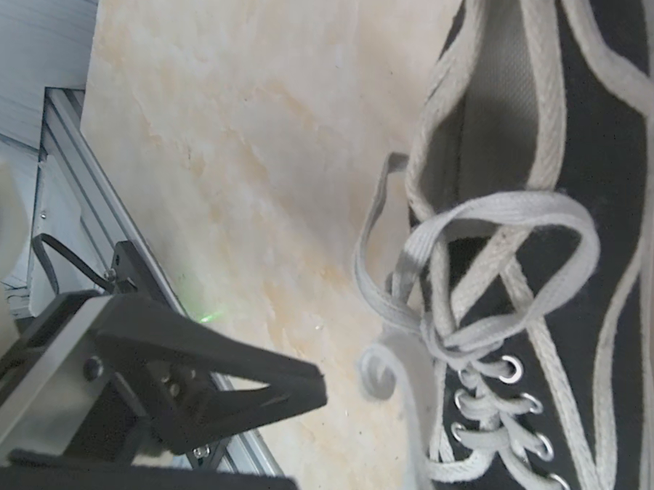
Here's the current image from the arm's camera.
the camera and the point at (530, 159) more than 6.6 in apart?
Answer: No
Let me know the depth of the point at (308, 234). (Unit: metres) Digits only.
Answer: 0.299
